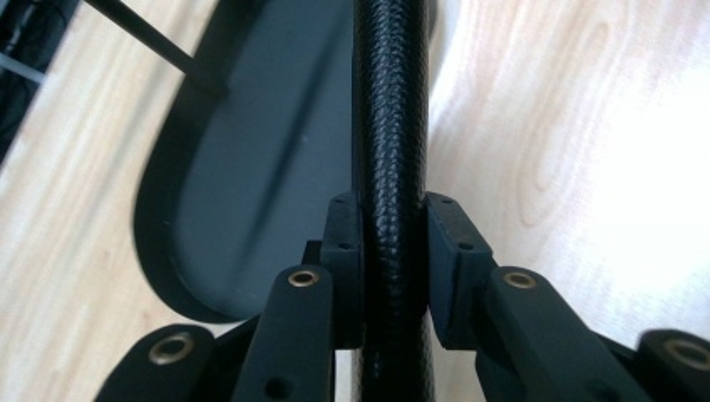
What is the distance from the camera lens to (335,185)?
238 millimetres

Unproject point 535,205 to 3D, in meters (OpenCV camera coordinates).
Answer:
(0.100, 0.002, 0.201)

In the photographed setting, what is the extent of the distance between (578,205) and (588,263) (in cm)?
3.1

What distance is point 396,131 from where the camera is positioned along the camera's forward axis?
99 mm

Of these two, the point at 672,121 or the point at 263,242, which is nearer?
the point at 672,121

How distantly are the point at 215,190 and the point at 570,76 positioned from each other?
244mm

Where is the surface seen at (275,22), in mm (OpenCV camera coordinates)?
(-62, -139, 281)

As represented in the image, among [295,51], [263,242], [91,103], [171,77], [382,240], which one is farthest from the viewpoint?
[91,103]

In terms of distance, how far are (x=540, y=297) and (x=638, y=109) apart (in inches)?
7.32

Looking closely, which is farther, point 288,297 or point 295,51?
point 295,51

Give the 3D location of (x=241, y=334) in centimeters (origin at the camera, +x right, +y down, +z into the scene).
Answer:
(-2.1, 2.5, 6.8)

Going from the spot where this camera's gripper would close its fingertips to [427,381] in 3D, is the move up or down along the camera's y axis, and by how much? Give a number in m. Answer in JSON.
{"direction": "down", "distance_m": 0.038}

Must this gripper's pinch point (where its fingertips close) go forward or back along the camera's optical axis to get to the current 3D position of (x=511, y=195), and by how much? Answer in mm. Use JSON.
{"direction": "forward", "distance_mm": 92}

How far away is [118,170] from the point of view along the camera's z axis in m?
0.307

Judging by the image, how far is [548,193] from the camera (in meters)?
0.200

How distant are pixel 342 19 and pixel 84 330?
309 millimetres

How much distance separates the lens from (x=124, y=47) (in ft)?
1.108

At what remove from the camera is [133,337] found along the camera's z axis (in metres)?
0.265

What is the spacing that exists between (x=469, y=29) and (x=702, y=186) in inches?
6.02

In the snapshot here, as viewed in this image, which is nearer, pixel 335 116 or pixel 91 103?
pixel 335 116

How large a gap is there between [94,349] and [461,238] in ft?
1.023

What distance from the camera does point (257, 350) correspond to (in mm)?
54

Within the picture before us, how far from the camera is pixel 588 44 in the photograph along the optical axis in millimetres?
209

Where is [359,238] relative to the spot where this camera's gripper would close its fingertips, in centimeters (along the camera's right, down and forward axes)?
(-0.9, 0.1, -3.0)

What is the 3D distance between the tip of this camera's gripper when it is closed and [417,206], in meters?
0.017

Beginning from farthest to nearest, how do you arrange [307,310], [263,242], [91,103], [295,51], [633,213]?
[91,103]
[295,51]
[263,242]
[633,213]
[307,310]

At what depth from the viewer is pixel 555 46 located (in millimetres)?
214
